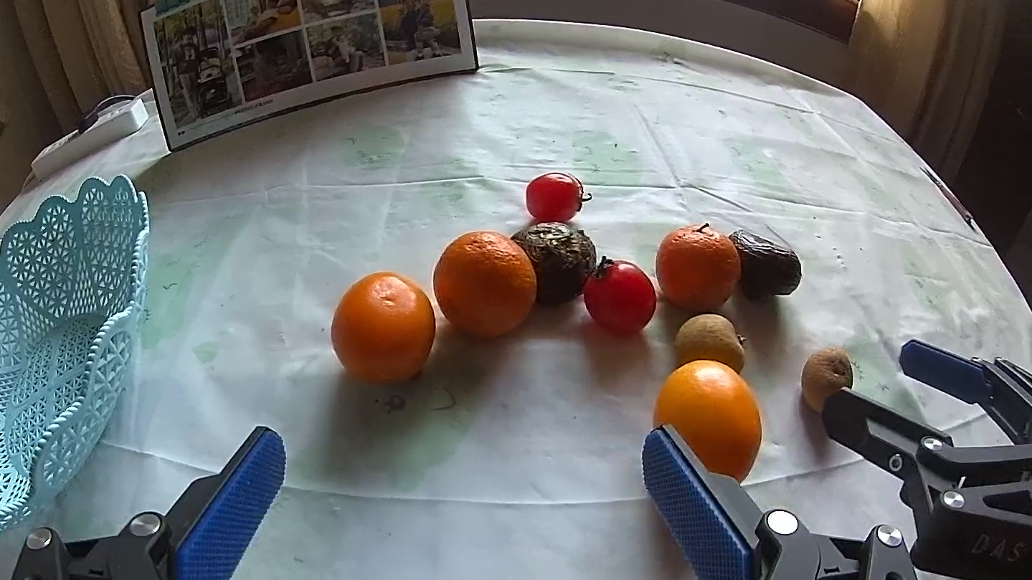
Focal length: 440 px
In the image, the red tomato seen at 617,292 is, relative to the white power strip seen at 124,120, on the right.
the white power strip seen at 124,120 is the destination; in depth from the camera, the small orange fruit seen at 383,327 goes farther
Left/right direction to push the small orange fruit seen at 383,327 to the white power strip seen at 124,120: left.
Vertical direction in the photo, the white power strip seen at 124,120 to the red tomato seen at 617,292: down.
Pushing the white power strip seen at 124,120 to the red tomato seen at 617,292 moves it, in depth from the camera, closer
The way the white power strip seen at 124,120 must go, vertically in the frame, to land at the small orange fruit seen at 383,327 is down.
